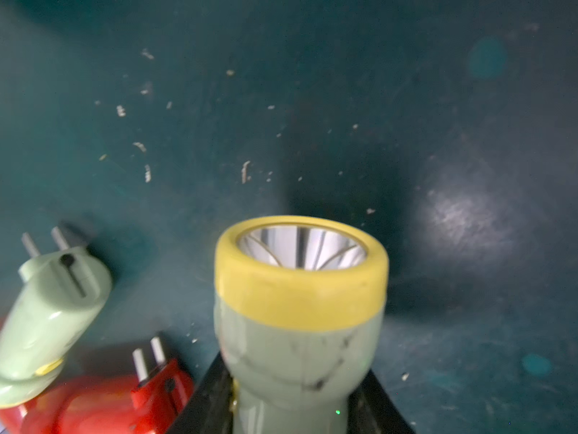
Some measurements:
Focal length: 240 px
Operator: Point 57,59 and point 439,369: distance, in m?
Robot: 0.213 metres.
Operator: Checking: how far is point 34,396 from my camera right now, in m?
Robot: 0.163 metres.
Operator: What distance separates point 539,157 from the camera, in m?
Robot: 0.071 metres.
Operator: Estimate the camera's range to point 212,97. Measure in m.
Robot: 0.093 metres.
Operator: Determine whether point 439,369 is positioned at a distance of less than 0.05 metres from the camera. Answer yes or no.
Robot: No.
Operator: What depth would a depth sensor at the camera report for point 164,158, in m?
Robot: 0.109 metres.
Operator: How far into the scene is point 57,59, counting from the camera, in m?
Robot: 0.108 metres.
